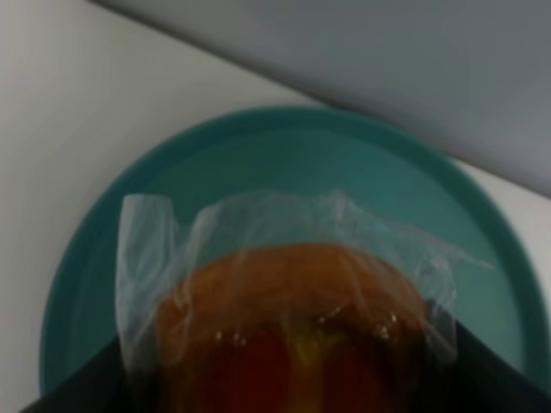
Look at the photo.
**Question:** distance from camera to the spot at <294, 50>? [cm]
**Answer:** 28.8

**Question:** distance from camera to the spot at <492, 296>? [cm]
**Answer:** 25.3

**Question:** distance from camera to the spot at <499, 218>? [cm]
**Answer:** 25.8

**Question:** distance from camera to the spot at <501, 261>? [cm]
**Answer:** 25.6

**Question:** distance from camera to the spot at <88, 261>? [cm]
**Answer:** 25.8

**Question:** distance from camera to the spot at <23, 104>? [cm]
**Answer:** 28.1

